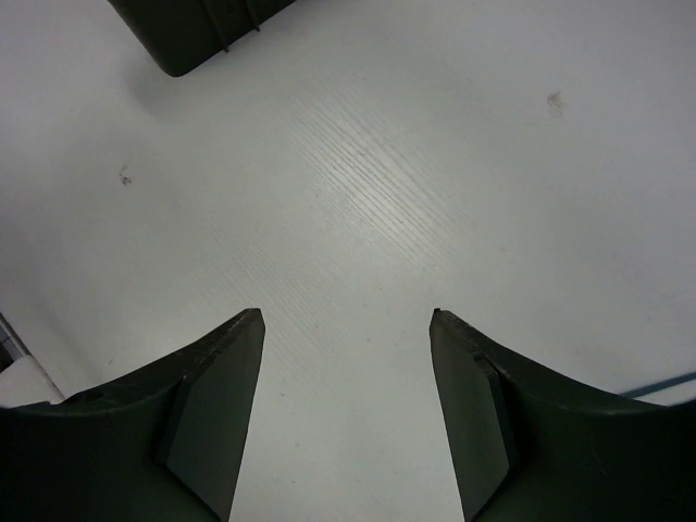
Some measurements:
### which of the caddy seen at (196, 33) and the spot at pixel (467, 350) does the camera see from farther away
the caddy seen at (196, 33)

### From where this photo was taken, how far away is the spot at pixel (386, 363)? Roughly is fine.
~0.31 m

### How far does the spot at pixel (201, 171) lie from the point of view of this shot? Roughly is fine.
~0.35 m

